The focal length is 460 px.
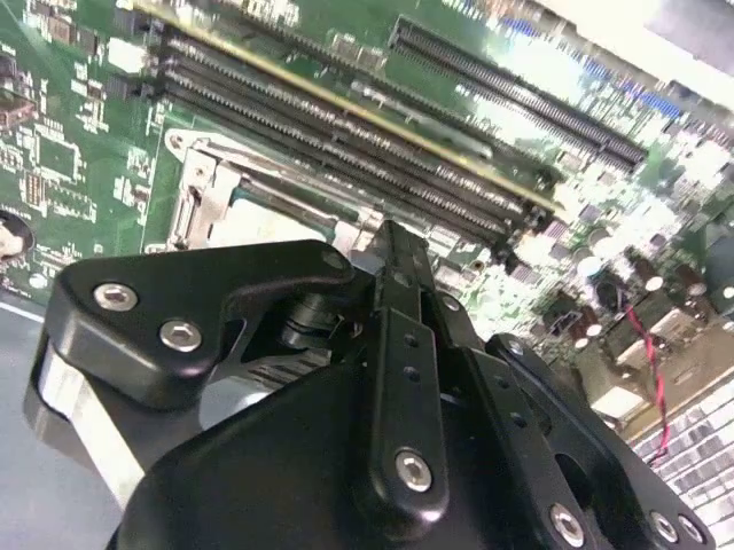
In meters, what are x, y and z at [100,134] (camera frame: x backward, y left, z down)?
(-0.174, 0.102, -0.053)

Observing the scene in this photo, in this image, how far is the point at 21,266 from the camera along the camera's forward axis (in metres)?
0.218

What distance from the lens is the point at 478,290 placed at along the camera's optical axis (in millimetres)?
195

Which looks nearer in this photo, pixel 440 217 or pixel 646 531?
pixel 646 531

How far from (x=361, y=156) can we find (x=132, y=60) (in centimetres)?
7.9

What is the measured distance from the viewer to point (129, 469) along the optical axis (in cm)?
6.4

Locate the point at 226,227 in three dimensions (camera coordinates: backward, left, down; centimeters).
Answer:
(-18.3, 5.6, -1.8)

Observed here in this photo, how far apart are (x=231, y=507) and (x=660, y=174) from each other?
169 mm

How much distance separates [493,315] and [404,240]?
0.069 meters

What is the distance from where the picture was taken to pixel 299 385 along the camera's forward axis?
3.18 inches

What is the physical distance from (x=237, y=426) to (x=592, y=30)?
0.086 meters

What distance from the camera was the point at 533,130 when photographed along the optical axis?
0.503 feet

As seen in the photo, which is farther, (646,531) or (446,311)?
(446,311)

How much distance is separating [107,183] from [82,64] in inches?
1.82

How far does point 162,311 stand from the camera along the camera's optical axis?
0.075 meters

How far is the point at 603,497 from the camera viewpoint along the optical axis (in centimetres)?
9.0

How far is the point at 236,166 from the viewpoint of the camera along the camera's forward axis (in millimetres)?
171

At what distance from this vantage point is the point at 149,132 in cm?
17.1

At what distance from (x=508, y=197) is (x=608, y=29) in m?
0.091

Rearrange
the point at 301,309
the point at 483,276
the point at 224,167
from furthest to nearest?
1. the point at 483,276
2. the point at 224,167
3. the point at 301,309

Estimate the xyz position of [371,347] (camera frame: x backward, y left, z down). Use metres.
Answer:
(-0.092, -0.001, 0.015)

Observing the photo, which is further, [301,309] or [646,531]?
[301,309]

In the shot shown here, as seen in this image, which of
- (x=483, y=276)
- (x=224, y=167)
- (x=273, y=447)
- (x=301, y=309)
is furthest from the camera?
(x=483, y=276)
